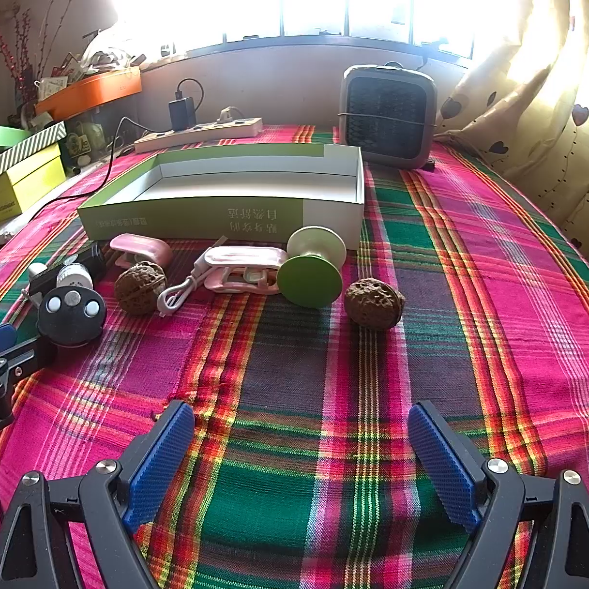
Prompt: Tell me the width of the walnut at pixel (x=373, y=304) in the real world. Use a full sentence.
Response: The width of the walnut at pixel (x=373, y=304) is 2.9 cm.

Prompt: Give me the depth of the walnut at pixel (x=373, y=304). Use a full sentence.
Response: Measured from the camera, the walnut at pixel (x=373, y=304) is 13.4 cm away.

